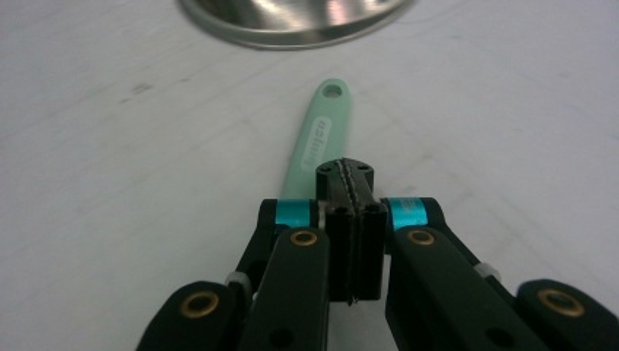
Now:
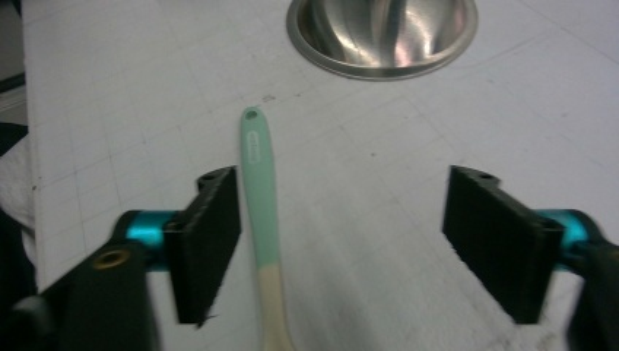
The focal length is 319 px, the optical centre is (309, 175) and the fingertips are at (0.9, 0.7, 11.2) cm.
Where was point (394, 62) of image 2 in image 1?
[325, 20]
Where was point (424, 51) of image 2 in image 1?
[366, 2]
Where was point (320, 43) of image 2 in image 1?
[227, 6]
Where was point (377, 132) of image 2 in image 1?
[301, 122]
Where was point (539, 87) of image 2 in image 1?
[523, 39]
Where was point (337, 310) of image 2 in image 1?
out of view
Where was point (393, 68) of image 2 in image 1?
[322, 28]
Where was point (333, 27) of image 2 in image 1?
out of view
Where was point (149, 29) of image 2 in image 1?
out of view
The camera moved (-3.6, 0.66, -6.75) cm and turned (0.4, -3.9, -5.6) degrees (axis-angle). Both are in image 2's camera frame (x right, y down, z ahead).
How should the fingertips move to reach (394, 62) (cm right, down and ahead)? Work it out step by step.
Match in image 1: (325, 20)
Lens distortion: small
With the camera's turn undone = (325, 20) rotated by (-0.4, 3.9, 5.6) degrees = (362, 25)
Shift in y = 25 - 62 = -37 px
Pixels from centre = 25 - 175 = -150 px
Depth = (focal length × move down - pixels from centre × move ahead) / shift = (319 × 0.66 - (-150) × (-6.75)) / (-37) = (210.54 - 1012.5) / (-37) = -801.96 / (-37) = 21.7 cm
Right of the camera ≈ 5.9 cm
Down from the camera ≈ -7.7 cm
From the fingertips = (right, down, depth) - fingertips = (5.9, -7.7, 21.7) - (0.9, 0.7, 11.2) = (5.0, -8.4, 10.5) cm
Between the fingers? no
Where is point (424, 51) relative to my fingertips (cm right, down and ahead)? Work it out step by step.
Match in image 1: (366, 2)
Lens distortion: small
With the camera's turn undone = (366, 2) rotated by (-0.4, 3.9, 5.6) degrees = (405, 10)
Shift in y = 10 - 51 = -41 px
Pixels from centre = 10 - 175 = -165 px
Depth = (focal length × move down - pixels from centre × move ahead) / shift = (319 × 0.66 - (-165) × (-6.75)) / (-41) = (210.54 - 1113.75) / (-41) = -903.21 / (-41) = 22.0 cm
Right of the camera = (x - centre x) × depth / focal length = (424 - 309) × 22.0 / 319 = 7.9 cm
Down from the camera = (y - centre y) × depth / focal length = (51 - 175) × 22.0 / 319 = -8.6 cm
From the fingertips = (right, down, depth) - fingertips = (7.9, -8.6, 22.0) - (0.9, 0.7, 11.2) = (7.0, -9.3, 10.8) cm
Between the fingers? no
